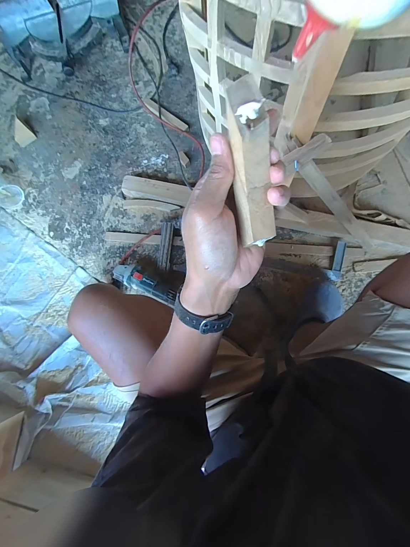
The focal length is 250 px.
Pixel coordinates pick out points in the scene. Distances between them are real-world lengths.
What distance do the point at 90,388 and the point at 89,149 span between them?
82.0 cm

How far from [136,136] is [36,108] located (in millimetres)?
406

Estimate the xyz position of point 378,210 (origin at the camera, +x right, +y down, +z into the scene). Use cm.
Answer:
(54.8, -20.0, 77.8)

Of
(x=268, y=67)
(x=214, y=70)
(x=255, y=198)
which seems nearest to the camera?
(x=255, y=198)

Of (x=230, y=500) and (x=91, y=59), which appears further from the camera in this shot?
(x=91, y=59)

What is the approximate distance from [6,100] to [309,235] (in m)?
1.229

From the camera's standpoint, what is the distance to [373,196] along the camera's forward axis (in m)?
0.796

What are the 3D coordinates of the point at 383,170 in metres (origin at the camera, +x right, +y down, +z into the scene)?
(0.563, -0.324, 0.778)

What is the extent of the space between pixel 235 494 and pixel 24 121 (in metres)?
1.241

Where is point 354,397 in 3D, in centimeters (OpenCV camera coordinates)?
(22.2, 18.4, 36.5)

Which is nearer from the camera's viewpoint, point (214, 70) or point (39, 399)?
point (214, 70)

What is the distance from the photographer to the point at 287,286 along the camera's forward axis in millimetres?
772

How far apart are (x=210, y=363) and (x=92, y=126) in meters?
0.979

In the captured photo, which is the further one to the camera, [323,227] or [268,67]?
[323,227]

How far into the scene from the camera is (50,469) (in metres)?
0.733

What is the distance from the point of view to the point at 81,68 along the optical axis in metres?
0.940

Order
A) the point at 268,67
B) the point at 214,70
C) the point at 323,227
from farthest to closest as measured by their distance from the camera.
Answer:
1. the point at 323,227
2. the point at 214,70
3. the point at 268,67

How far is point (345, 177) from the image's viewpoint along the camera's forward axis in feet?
2.223

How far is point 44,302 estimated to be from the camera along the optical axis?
815 mm

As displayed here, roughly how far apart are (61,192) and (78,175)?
8.5 cm

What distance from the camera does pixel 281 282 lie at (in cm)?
77.4

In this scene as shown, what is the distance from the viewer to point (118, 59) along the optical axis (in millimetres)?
934

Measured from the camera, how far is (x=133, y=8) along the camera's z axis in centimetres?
95.8
